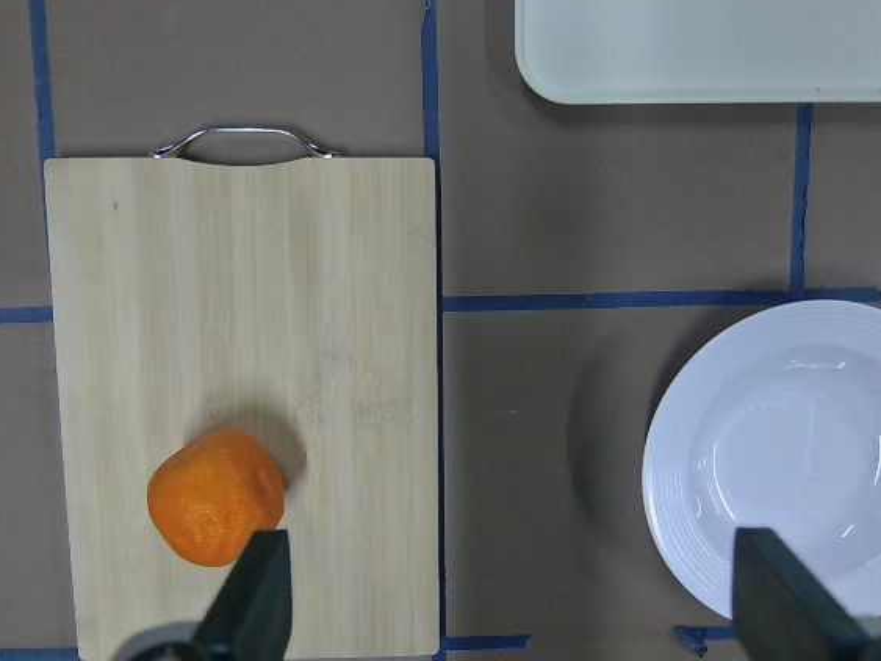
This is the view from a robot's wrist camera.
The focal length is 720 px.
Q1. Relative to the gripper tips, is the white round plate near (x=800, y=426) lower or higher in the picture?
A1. In the picture, the white round plate near (x=800, y=426) appears higher than the gripper tips.

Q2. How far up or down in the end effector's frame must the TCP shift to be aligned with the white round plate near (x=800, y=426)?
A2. Shift 2.8 inches down.

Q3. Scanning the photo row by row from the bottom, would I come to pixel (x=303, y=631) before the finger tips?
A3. Yes.

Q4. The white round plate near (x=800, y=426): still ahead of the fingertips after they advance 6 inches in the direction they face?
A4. Yes.

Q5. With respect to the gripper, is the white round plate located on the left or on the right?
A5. The answer is right.

